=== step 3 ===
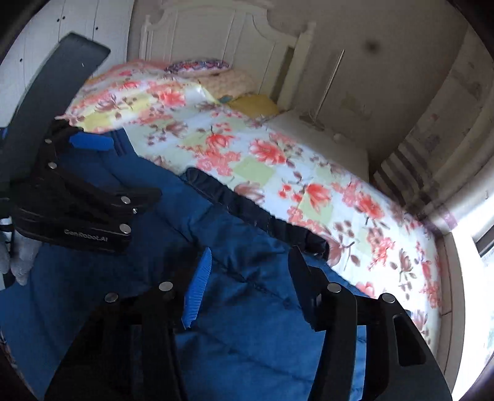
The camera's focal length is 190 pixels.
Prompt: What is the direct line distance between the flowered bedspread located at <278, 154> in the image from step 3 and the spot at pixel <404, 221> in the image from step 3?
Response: 33.8 cm

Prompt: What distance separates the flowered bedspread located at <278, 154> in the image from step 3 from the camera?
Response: 35.2 cm

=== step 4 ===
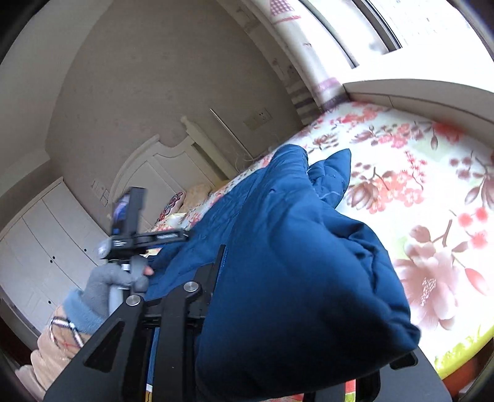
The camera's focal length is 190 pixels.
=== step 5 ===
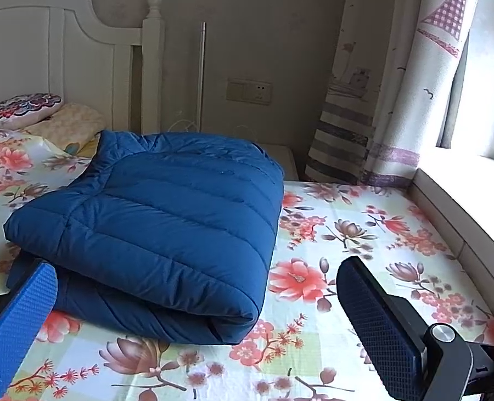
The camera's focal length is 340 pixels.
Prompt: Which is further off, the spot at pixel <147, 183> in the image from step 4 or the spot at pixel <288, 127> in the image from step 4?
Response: the spot at pixel <147, 183> in the image from step 4

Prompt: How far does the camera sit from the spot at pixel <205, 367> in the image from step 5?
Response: 27.0 cm

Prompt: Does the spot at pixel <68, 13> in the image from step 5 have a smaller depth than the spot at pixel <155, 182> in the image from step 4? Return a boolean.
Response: true

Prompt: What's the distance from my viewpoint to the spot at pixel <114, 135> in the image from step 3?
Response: 20.6 cm

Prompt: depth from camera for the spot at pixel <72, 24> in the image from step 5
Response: 111.0 cm

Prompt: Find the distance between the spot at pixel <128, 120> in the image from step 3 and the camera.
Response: 32.0 cm

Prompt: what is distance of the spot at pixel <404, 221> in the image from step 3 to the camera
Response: 33.3 cm

